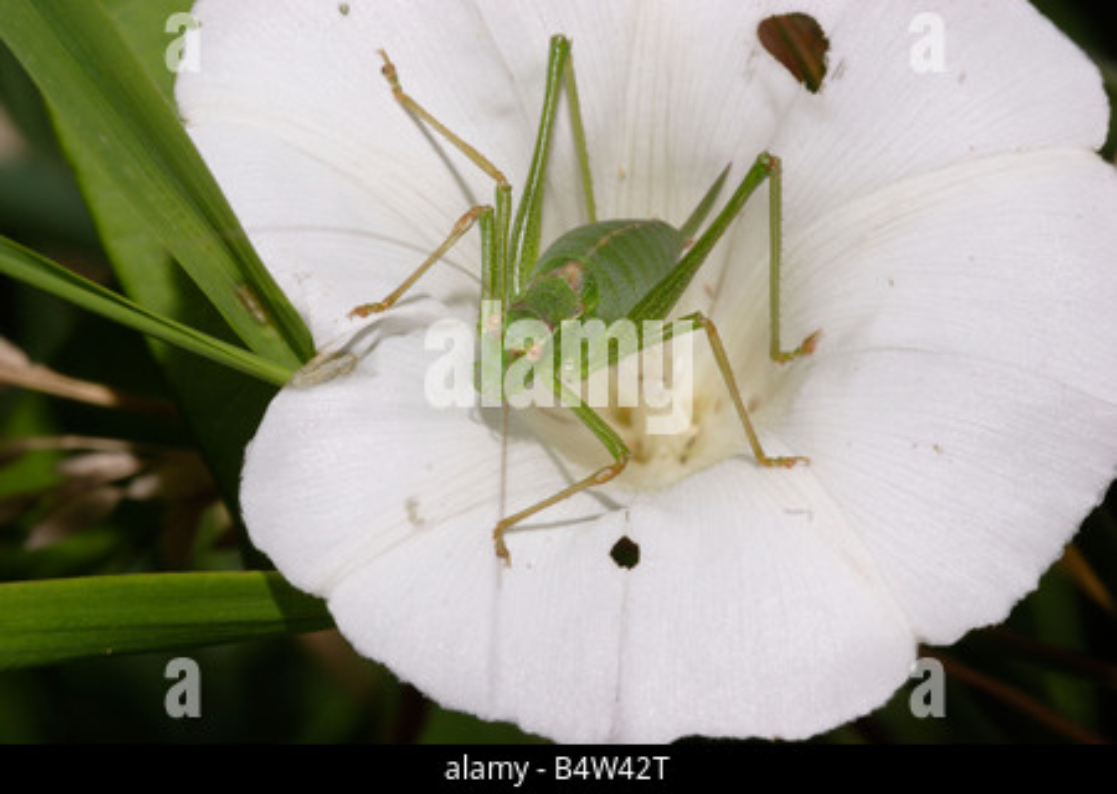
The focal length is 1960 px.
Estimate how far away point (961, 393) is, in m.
0.11
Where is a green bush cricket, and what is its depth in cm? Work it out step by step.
Pixel: (594, 269)
Opposite edges: (381, 50), (802, 462)
Size in pixels = √((802 - 381)² + (462 - 50)²) = 589 px
Physical size ≈ 3.7 cm
Distance from the camera = focal length · physical size / size in pixels = 1960 · 3.7 / 589 = 12.3 cm
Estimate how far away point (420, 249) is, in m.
0.12
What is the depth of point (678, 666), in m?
0.10
